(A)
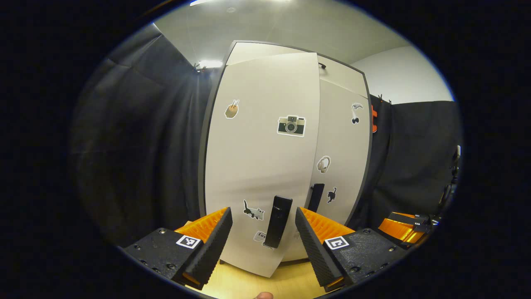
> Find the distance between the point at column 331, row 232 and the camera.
Roughly 80 mm
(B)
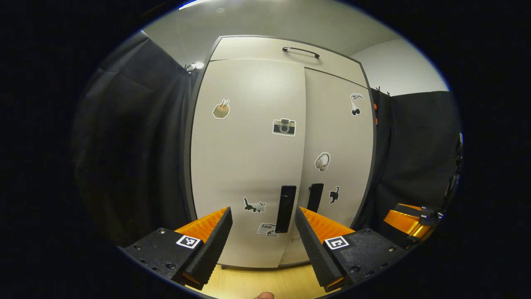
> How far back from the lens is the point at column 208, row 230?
Roughly 90 mm
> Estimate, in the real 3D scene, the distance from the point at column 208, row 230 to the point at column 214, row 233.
Roughly 9 mm
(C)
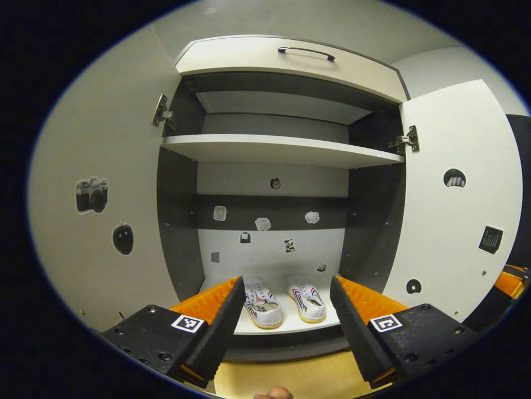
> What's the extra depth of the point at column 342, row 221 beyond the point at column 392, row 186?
Roughly 207 mm
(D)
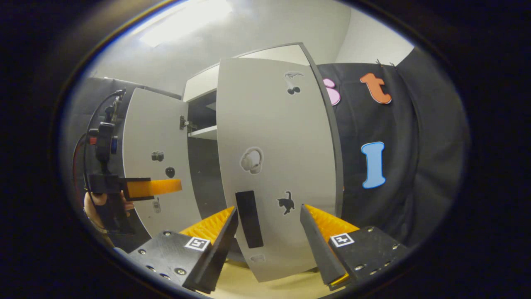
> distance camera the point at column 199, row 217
Roughly 438 mm
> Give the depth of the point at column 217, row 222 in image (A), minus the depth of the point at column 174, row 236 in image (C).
-230 mm
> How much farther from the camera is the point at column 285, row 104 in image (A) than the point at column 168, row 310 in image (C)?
79 mm
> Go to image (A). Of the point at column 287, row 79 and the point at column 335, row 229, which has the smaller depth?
The point at column 335, row 229
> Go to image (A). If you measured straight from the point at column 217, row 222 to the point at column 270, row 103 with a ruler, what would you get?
Roughly 162 mm
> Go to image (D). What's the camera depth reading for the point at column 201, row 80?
Roughly 429 mm
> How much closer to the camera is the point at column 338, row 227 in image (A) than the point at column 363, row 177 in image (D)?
531 mm
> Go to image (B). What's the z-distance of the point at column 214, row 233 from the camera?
Roughly 85 mm
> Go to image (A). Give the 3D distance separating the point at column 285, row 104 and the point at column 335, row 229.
Roughly 159 mm
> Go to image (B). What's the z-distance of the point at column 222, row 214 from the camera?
Roughly 124 mm
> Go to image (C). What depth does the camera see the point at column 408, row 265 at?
Roughly 244 mm
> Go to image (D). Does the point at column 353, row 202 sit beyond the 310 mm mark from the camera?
Yes
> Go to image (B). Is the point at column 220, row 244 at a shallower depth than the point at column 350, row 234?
No
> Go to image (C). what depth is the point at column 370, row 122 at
Roughly 369 mm
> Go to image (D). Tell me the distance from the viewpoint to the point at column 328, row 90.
Roughly 718 mm
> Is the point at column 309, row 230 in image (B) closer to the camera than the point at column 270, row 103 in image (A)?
Yes
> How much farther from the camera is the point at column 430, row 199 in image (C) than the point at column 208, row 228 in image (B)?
117 mm
